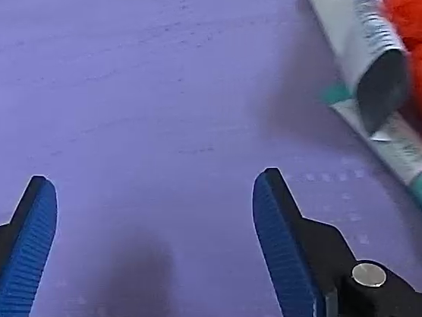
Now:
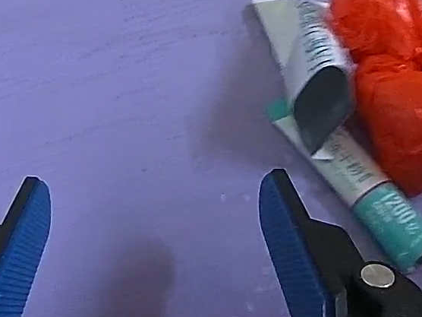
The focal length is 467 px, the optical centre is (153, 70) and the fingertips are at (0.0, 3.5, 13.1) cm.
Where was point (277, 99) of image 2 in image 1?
[334, 84]
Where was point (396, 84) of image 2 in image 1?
out of view
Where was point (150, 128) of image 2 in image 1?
[211, 111]
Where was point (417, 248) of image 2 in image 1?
out of view
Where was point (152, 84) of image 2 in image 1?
[211, 69]
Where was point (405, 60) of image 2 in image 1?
out of view
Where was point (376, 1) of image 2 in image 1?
out of view
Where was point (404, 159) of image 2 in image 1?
out of view
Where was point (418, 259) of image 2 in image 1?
out of view
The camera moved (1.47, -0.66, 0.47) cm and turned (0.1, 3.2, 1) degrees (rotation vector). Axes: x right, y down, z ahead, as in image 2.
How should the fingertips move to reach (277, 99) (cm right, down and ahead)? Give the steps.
Same point in image 1: (334, 84)
Lens distortion: too large to triangulate
Estimated depth ≈ 19.0 cm
Right of the camera ≈ 5.2 cm
Down from the camera ≈ 1.2 cm
From the fingertips = (right, down, depth) - fingertips = (5.2, 1.2, 19.0) - (0.0, 3.5, 13.1) = (5.2, -2.3, 5.9) cm
Between the fingers? no
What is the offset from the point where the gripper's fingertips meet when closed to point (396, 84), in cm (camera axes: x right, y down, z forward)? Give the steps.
Same point in image 1: out of view, so can't triangulate
Estimated depth ≈ 14.8 cm
Right of the camera ≈ 8.6 cm
Down from the camera ≈ 0.5 cm
From the fingertips = (right, down, depth) - fingertips = (8.6, 0.5, 14.8) - (0.0, 3.5, 13.1) = (8.6, -3.0, 1.7) cm
Between the fingers? no
